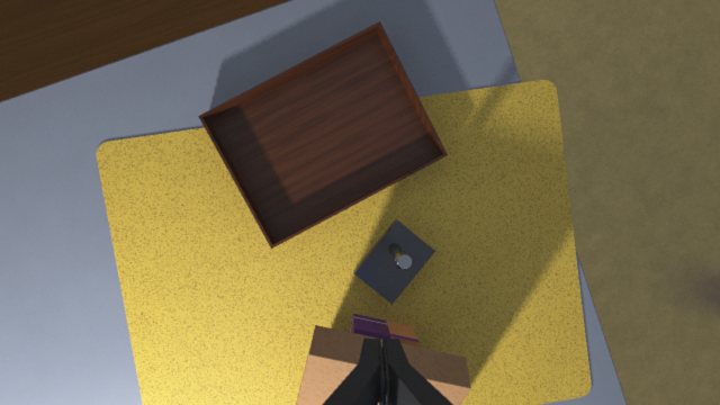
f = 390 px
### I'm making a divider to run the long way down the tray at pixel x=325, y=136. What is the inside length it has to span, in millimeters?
171

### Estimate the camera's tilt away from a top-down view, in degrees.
4

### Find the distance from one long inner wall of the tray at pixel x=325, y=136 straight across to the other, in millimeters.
125

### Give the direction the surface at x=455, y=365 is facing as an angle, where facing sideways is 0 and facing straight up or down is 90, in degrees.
30

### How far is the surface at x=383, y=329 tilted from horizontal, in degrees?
89

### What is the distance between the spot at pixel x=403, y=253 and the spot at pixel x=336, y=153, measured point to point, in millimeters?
115

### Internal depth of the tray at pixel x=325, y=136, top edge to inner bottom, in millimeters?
17

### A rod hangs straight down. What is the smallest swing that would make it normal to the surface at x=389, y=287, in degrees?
0

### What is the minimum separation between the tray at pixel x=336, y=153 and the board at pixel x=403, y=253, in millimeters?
31

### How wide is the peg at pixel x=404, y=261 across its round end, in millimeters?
11

